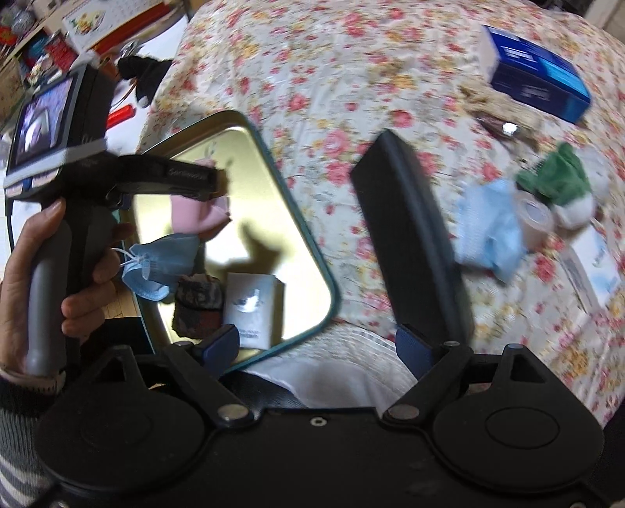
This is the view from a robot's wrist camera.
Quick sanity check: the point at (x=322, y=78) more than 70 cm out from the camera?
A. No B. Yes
A. No
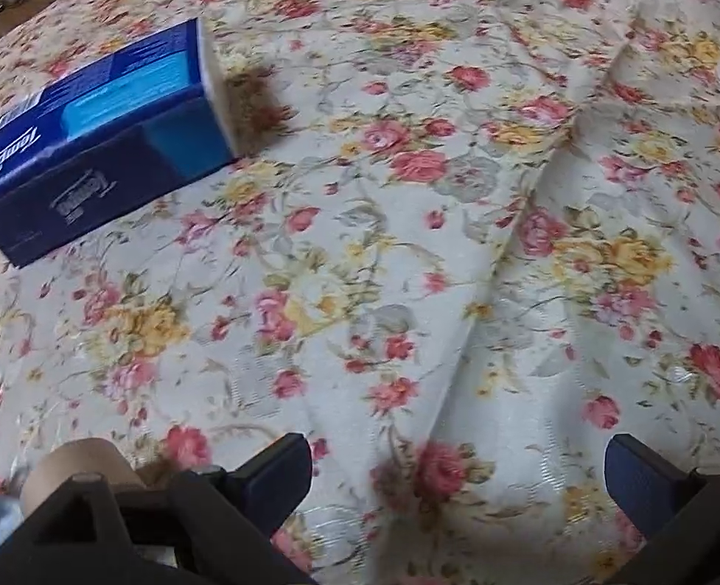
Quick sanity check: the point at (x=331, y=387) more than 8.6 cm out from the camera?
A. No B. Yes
B. Yes
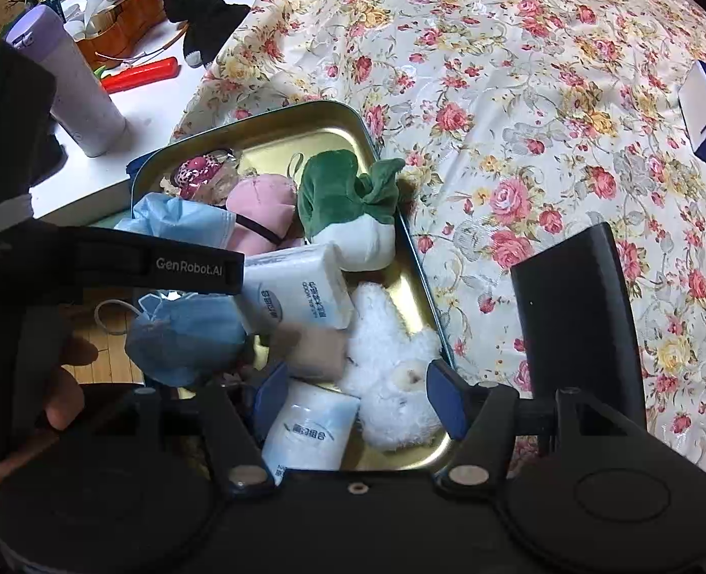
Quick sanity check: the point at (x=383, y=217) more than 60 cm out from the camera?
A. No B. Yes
A. No
